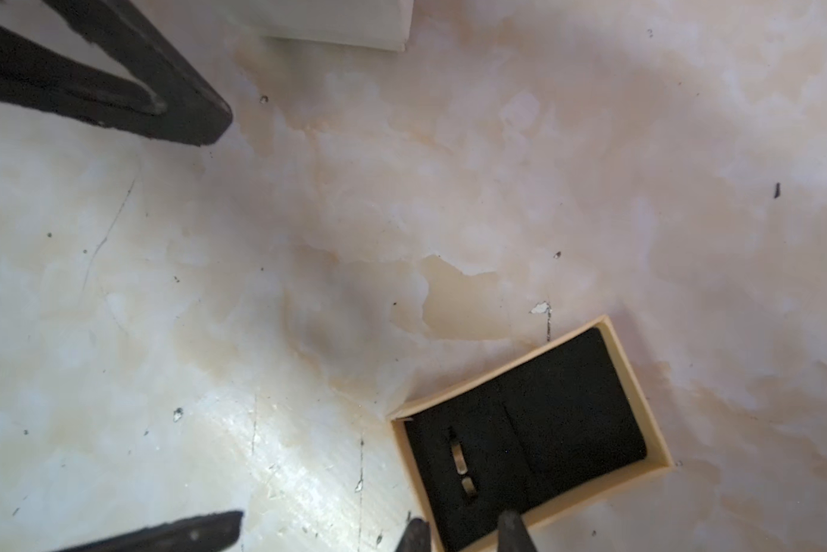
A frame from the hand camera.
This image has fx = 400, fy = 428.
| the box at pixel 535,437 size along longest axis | 8 centimeters. |
